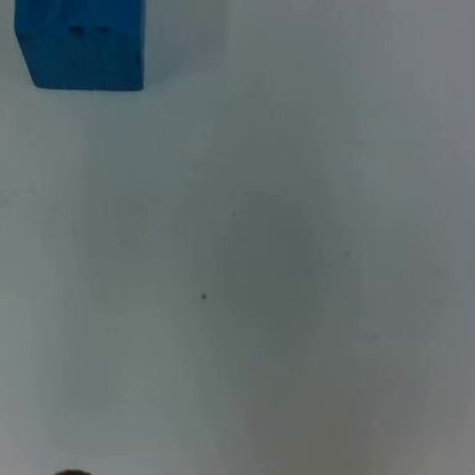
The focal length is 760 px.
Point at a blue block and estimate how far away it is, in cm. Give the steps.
Location: (78, 45)
Edges: (19, 46), (143, 46)
Size in pixels = 143 - 19 = 124 px
Actual size ≈ 5.0 cm
Distance from the camera = focal length · actual size / size in pixels = 760 · 5.0 / 124 = 30.6 cm
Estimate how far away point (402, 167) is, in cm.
33.4
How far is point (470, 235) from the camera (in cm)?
32.8
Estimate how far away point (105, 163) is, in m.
0.341
